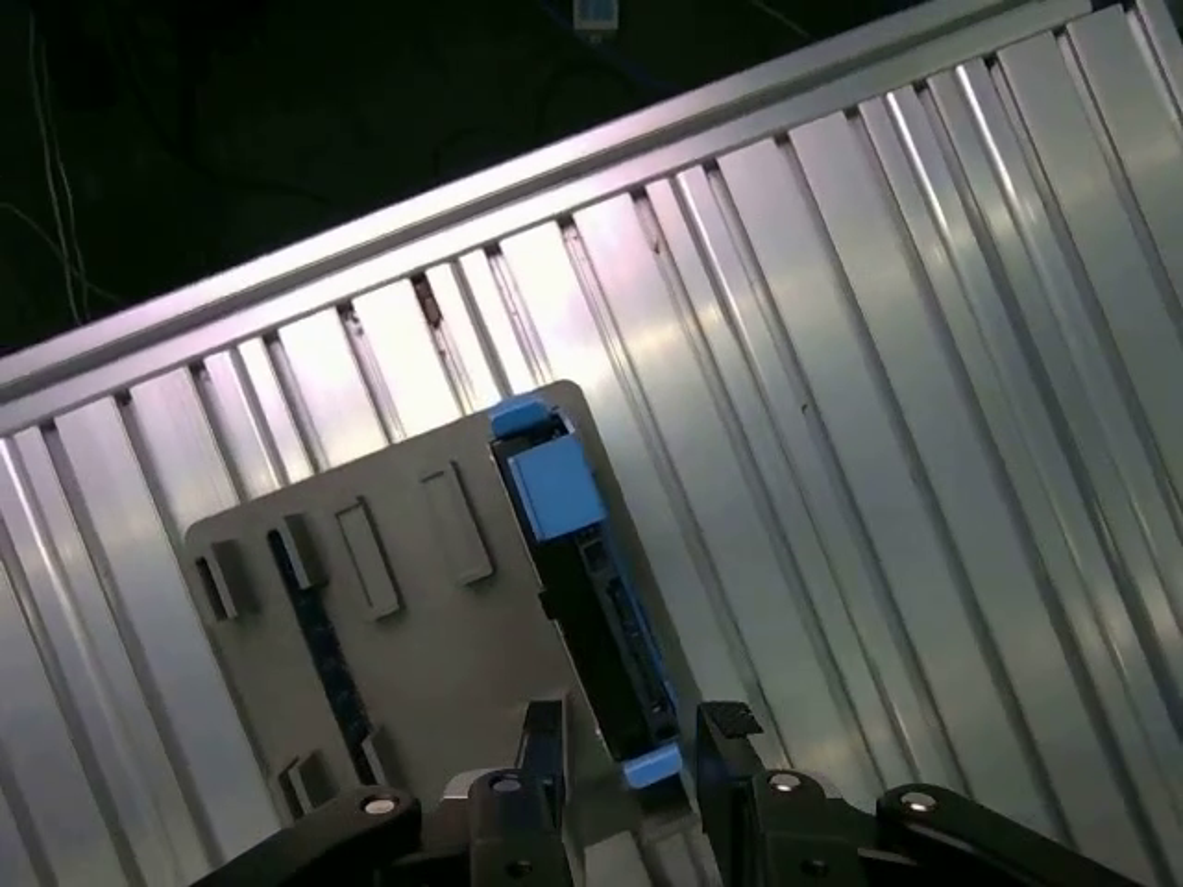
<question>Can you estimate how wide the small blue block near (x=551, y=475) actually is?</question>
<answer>~0.8 inches.</answer>
